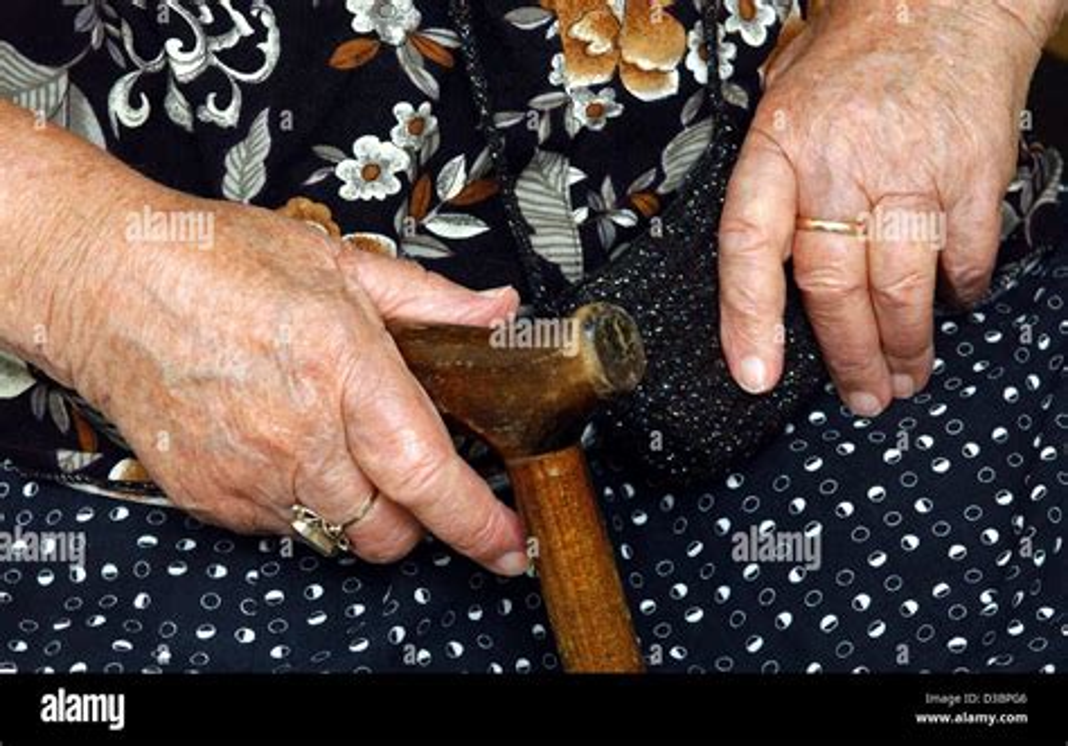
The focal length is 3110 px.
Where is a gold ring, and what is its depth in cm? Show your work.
Pixel: (327, 530)
Opposite edges: (298, 535), (377, 501)
Span in pixels = √((377 - 298)² + (535 - 501)²) = 86 px
Actual span ≈ 3.0 cm
Depth = focal length × actual span / span in pixels = 3110 × 3.0 / 86 = 108.5 cm
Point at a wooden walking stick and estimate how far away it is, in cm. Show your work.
Pixel: (548, 454)
Opposite edges: (508, 327), (611, 670)
Span in pixels = √((611 - 508)² + (670 - 327)²) = 358 px
Actual span ≈ 12.0 cm
Depth = focal length × actual span / span in pixels = 3110 × 12.0 / 358 = 104.2 cm
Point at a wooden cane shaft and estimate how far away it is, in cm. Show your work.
Pixel: (575, 564)
Opposite edges: (541, 456), (609, 672)
Span in pixels = √((609 - 541)² + (672 - 456)²) = 226 px
Actual span ≈ 7.6 cm
Depth = focal length × actual span / span in pixels = 3110 × 7.6 / 226 = 104.6 cm
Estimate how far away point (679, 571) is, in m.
1.14
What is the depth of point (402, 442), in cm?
104.6
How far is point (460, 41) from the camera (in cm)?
109.9
